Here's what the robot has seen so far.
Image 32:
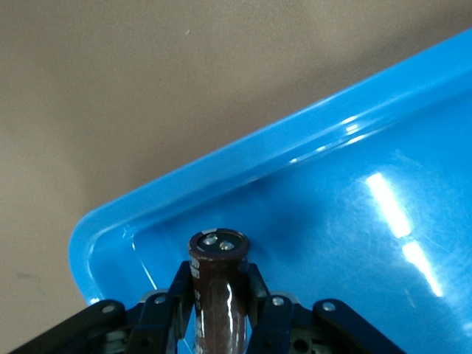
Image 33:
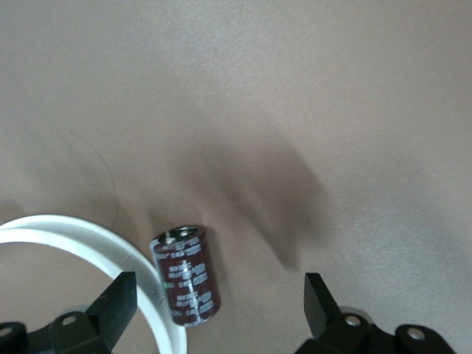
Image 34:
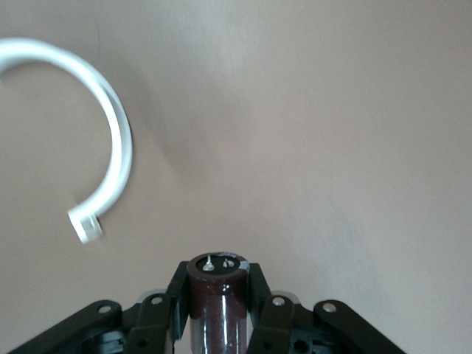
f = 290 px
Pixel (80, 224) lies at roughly 10.4 in from the camera.
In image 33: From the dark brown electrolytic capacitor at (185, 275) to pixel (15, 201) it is 4.9 in.
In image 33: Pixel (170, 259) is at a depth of 5.6 in.
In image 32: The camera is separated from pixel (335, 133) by 4.7 in.
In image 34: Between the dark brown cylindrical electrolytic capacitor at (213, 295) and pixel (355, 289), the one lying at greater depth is pixel (355, 289).
